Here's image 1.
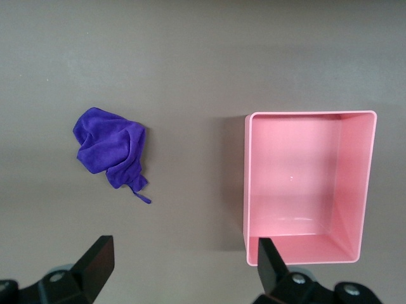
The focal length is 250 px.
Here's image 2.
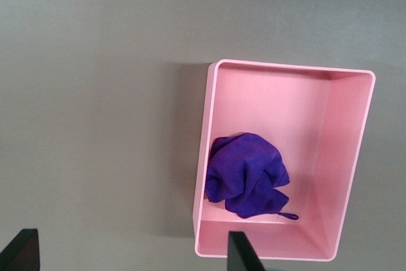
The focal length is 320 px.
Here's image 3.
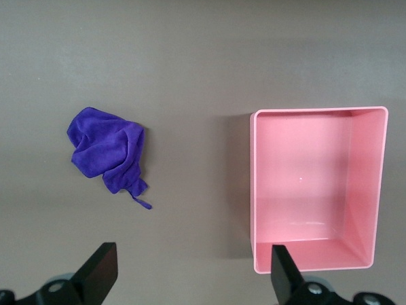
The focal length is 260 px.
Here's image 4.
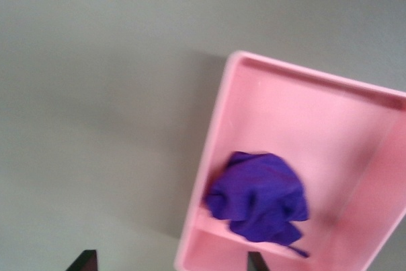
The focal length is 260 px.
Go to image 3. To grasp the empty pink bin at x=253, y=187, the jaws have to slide right.
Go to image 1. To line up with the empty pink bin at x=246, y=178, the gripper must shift right.
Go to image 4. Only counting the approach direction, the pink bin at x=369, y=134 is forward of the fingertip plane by 20.8 centimetres.
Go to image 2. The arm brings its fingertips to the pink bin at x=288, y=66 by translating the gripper 20.9 centimetres right, 10.3 centimetres up and 32.9 centimetres forward.
